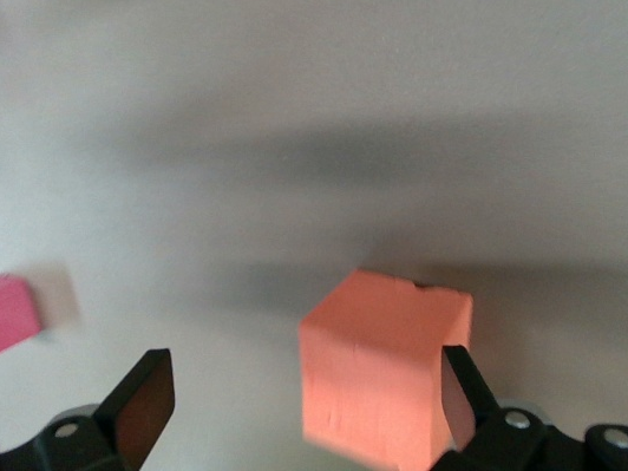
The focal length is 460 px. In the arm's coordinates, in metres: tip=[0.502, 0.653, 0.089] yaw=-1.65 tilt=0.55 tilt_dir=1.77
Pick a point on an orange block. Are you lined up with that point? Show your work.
Orange block: at (373, 338)
Where the gripper would land: (402, 265)
Gap right in the image ≈ 0.011 m, ignoring height (the point only appears left of the landing spot because of the viewpoint)
Gap up in the image ≈ -0.008 m
Image right, in the arm's axes = (cos(yaw), sin(yaw)) = (cos(-1.65), sin(-1.65)) = (-0.079, -0.997)
Image up, in the arm's axes = (-sin(yaw), cos(yaw)) = (0.997, -0.079)
Move = gap right * image right + gap up * image up = 0.011 * (-0.079, -0.997) + (-0.008) * (0.997, -0.079) = (-0.009, -0.010) m
New position = tip + move = (0.502, 0.653) + (-0.009, -0.010) = (0.493, 0.643) m
Distance to move = sqrt((-0.009)^2 + (-0.010)^2) = 0.013 m
Lined up (within 0.02 m)? 0.013 < 0.02, so yes
